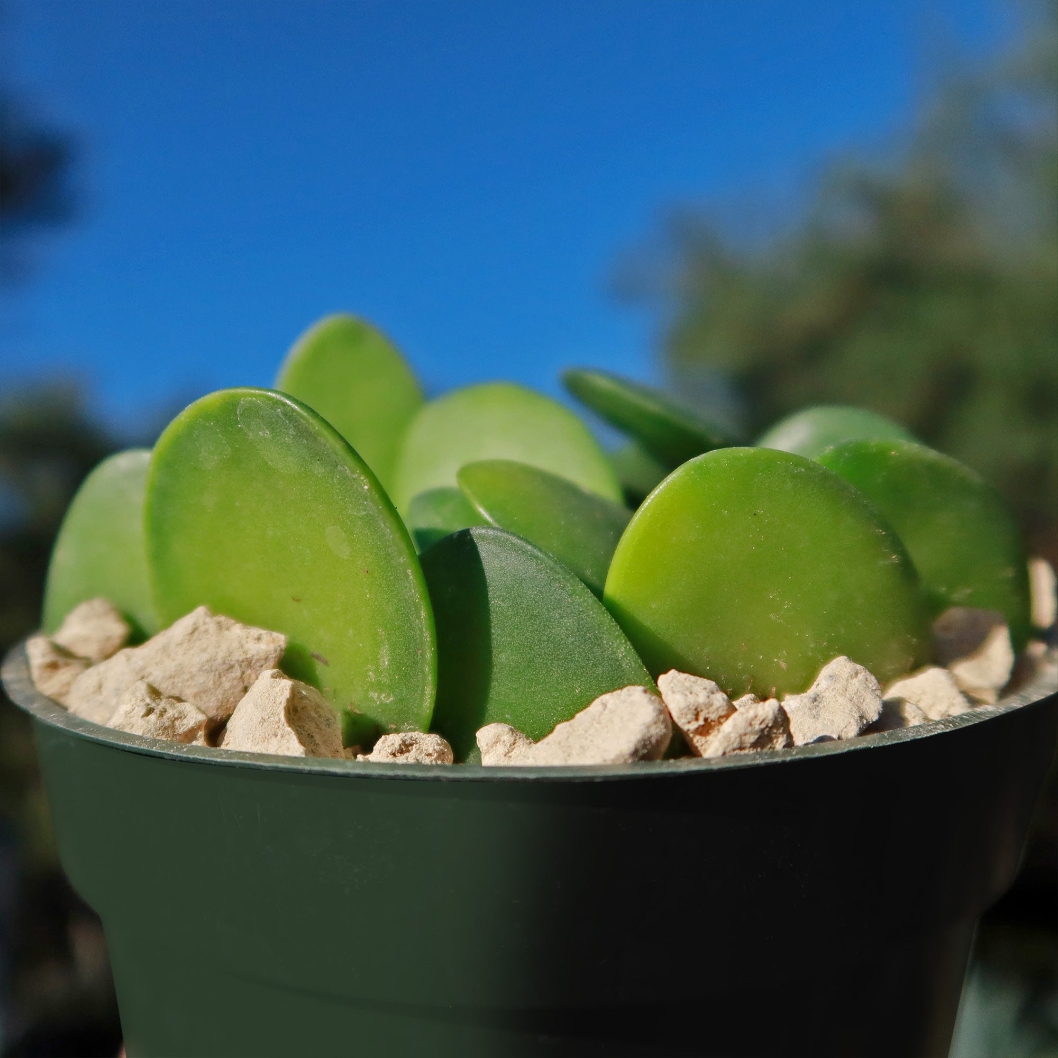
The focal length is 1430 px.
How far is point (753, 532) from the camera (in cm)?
13.0
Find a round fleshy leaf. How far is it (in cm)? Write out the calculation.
Pixel: (292, 550)
Opposite edges: (178, 417), (428, 721)
Apparent size = sqrt((428 - 178)^2 + (721 - 417)^2) = 394 px
Actual size: about 3.6 cm
Depth = focal length * actual size / apparent size = 1430 * 3.6 / 394 = 13.1 cm
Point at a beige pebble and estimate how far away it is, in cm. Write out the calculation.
Pixel: (184, 665)
Opposite edges: (70, 693), (285, 642)
Apparent size = sqrt((285 - 70)^2 + (693 - 642)^2) = 221 px
Actual size: about 2.1 cm
Depth = focal length * actual size / apparent size = 1430 * 2.1 / 221 = 13.6 cm
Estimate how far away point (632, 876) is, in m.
0.113
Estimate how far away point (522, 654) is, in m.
0.127
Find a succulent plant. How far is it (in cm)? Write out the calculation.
Pixel: (533, 537)
Opposite edges: (66, 522), (1022, 559)
Apparent size = sqrt((1022 - 66)^2 + (559 - 522)^2) = 957 px
Actual size: about 8.9 cm
Depth = focal length * actual size / apparent size = 1430 * 8.9 / 957 = 13.3 cm
